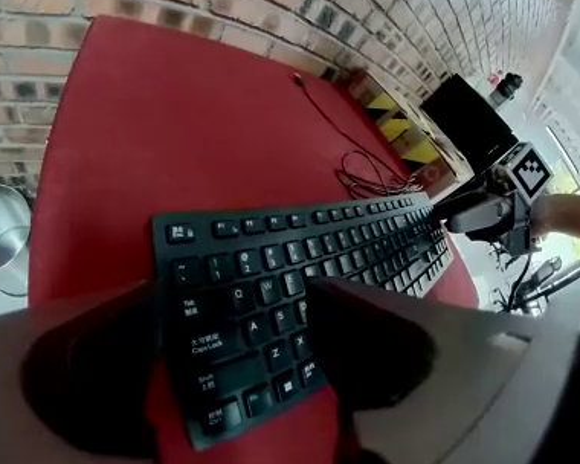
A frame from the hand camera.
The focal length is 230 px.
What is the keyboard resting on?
The keyboard is resting on a red surface.

Need depth of the keyboard at pixel (286, 273) from the camera. [inches] Answer in JSON.
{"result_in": 6.1}

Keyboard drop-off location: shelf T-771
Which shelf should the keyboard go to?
Shelf T-771

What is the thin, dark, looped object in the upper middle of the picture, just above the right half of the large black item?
It is a coiled cable.

Taking the surface at (54, 127) as the reference, how far behind it is the surface at (403, 289) in depth in inches? Answer in JSON.
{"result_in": 5.4}

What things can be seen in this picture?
A black keyboard, a coiled cable, a red tabletop, a brick wall, dark gripper fingers and a black-and-white square marker are in view.

